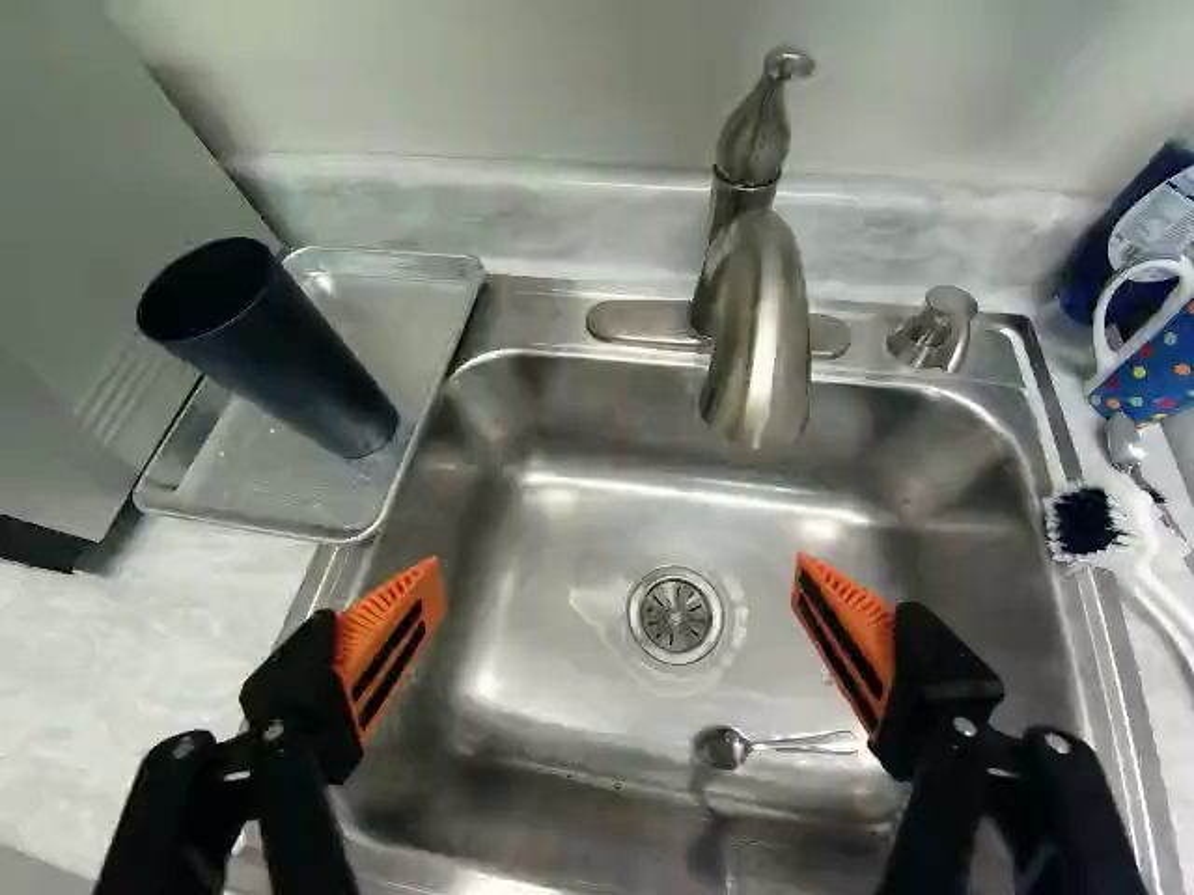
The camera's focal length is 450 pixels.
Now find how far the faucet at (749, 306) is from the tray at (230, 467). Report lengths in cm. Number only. 46.9
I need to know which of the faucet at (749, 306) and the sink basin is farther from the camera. sink basin
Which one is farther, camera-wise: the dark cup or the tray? tray
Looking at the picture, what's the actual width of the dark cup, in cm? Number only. 8.0
